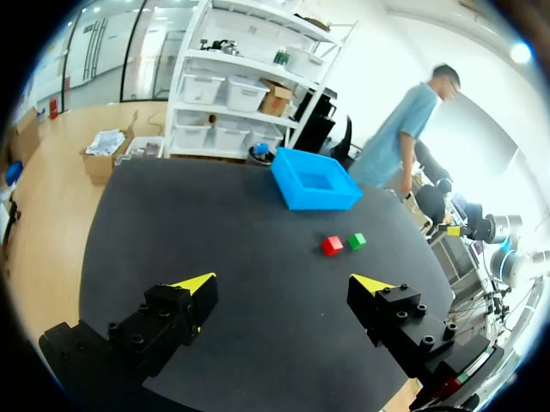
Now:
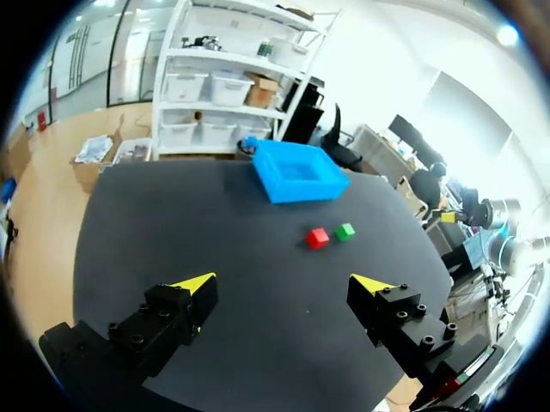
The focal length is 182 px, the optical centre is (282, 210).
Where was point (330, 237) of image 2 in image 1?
[344, 245]
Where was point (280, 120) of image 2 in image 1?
[292, 129]
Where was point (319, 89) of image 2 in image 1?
[331, 100]
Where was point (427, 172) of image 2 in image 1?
[433, 188]
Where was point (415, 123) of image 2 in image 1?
[423, 138]
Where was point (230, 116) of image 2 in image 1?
[244, 121]
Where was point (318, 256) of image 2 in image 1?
[331, 262]
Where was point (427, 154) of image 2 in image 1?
[434, 169]
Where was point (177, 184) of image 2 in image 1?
[196, 183]
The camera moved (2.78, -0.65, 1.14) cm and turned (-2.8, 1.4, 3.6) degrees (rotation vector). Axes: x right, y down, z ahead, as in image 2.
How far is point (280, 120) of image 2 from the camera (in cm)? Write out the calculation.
Same point in image 1: (292, 129)
Lens distortion: too large to triangulate
Depth ~ 164.6 cm
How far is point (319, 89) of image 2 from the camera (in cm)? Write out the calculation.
Same point in image 1: (331, 100)
Lens distortion: too large to triangulate
Depth ~ 178.2 cm
